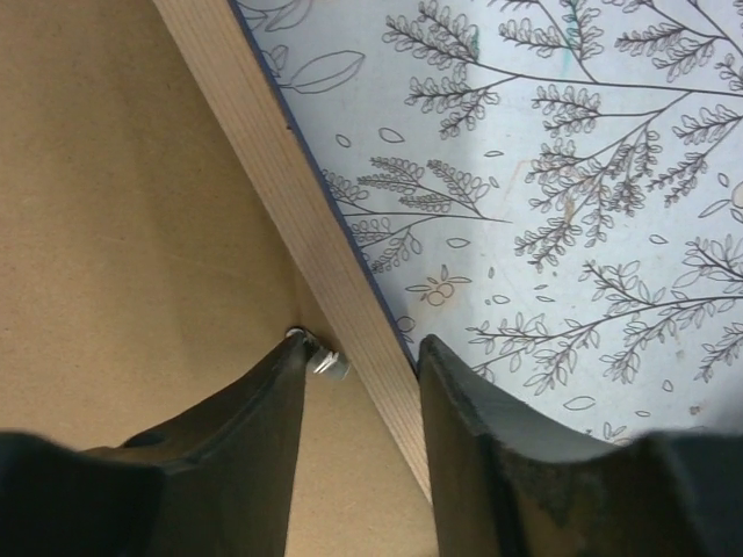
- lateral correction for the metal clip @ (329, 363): left 10 mm
